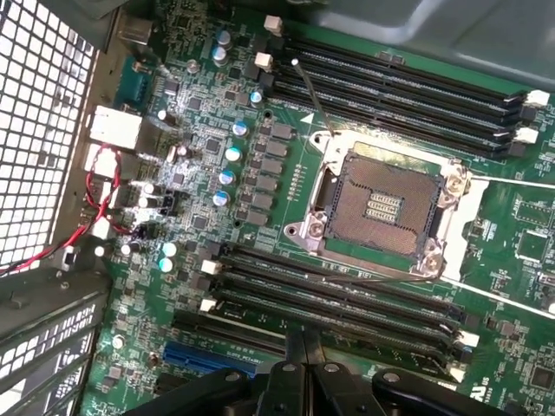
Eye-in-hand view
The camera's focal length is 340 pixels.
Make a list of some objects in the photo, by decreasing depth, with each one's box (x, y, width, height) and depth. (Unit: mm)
1. green motherboard: [80, 0, 475, 416], 204 mm
2. black RAM slot: [212, 290, 237, 78], 204 mm
3. black RAM slot: [153, 373, 40, 22], 200 mm
4. black RAM slot: [223, 244, 243, 78], 198 mm
5. black RAM slot: [219, 276, 234, 77], 198 mm
6. blue PCIe slot: [162, 341, 94, 37], 197 mm
7. black RAM slot: [271, 87, 242, 72], 197 mm
8. black RAM slot: [280, 56, 239, 71], 197 mm
9. silver capacitor: [121, 241, 20, 16], 196 mm
10. black RAM slot: [172, 310, 113, 46], 196 mm
11. black RAM slot: [278, 75, 235, 68], 196 mm
12. silver capacitor: [157, 110, 21, 17], 195 mm
13. black RAM slot: [287, 38, 239, 70], 194 mm
14. black RAM slot: [225, 260, 235, 76], 194 mm
15. silver capacitor: [250, 90, 14, 18], 193 mm
16. silver capacitor: [212, 46, 17, 21], 193 mm
17. silver capacitor: [138, 197, 22, 12], 193 mm
18. silver capacitor: [216, 29, 16, 21], 193 mm
19. silver capacitor: [143, 183, 20, 13], 192 mm

